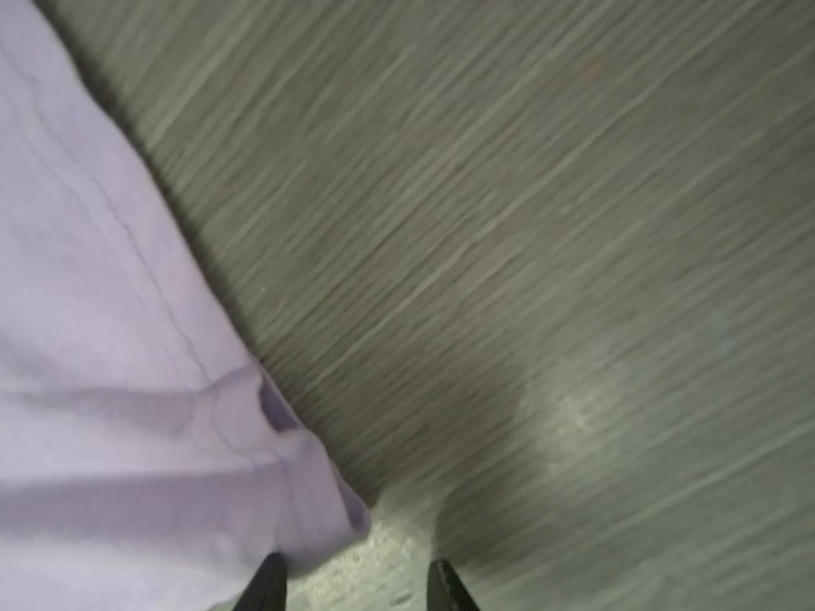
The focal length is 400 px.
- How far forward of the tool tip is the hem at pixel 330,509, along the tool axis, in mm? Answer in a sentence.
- Along the tool axis, the hem at pixel 330,509 sits beyond the tool tip by 11 mm.
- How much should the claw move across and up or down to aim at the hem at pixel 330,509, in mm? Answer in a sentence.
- Lining the jaws up with the hem at pixel 330,509 requires a translation of 6 mm left and 10 mm up.
